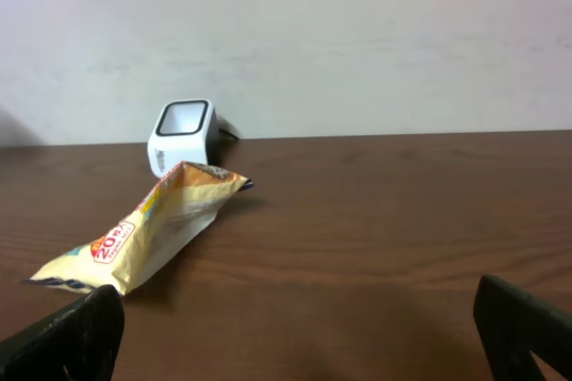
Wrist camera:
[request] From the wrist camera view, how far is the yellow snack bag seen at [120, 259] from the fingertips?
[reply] The yellow snack bag seen at [120, 259] is 230 mm away.
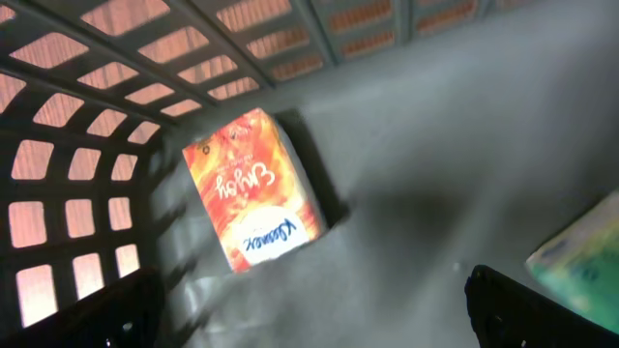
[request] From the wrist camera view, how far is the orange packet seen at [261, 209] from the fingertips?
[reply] The orange packet seen at [261, 209] is 66 mm away.
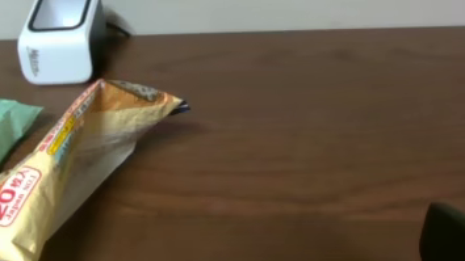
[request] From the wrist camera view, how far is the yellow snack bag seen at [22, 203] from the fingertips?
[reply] The yellow snack bag seen at [22, 203] is 184 mm away.
